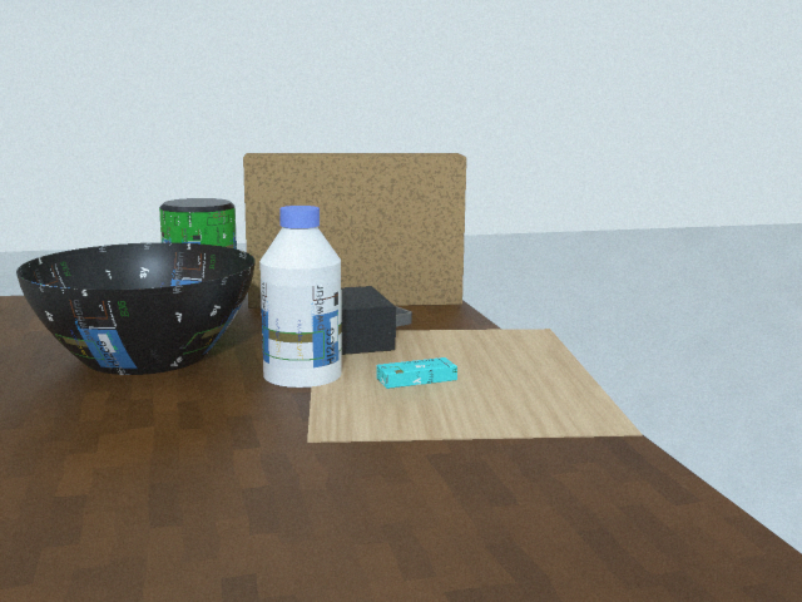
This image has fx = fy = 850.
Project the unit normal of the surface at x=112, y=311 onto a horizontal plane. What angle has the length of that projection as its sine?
approximately 72°
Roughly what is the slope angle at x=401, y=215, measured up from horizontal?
approximately 90°
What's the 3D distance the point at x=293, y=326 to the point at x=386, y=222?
approximately 0.26m
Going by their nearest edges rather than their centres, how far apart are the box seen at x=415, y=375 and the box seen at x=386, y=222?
approximately 0.22m
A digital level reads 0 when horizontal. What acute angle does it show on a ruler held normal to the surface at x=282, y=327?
approximately 0°
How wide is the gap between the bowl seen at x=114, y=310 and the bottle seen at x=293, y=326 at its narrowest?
approximately 0.02m
